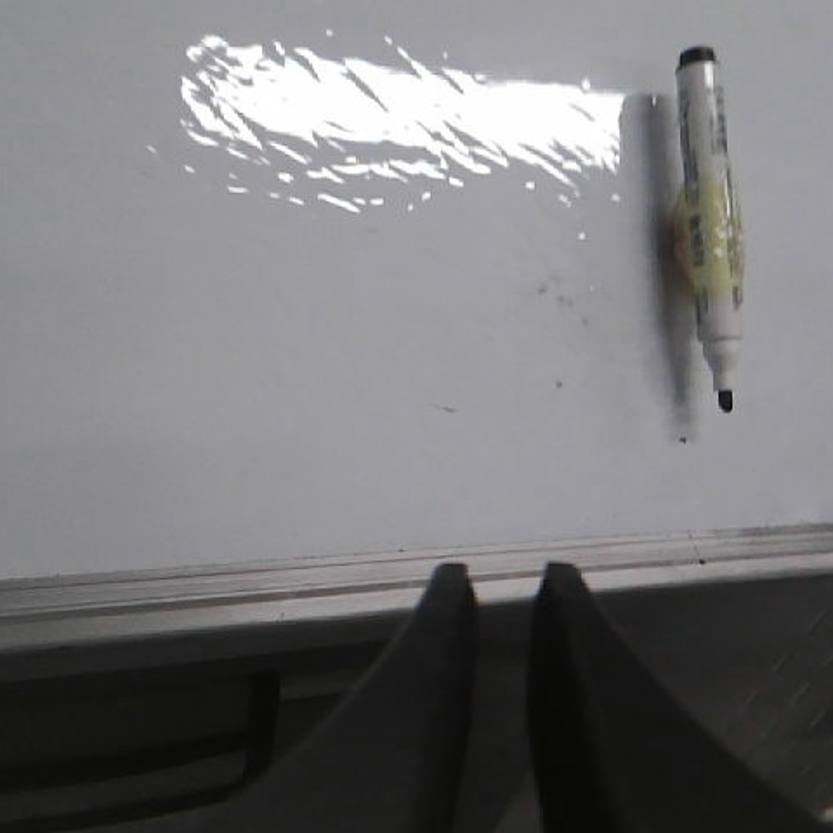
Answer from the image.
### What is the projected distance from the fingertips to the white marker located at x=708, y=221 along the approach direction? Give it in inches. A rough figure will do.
8 inches

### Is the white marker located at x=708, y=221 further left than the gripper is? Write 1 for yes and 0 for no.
0

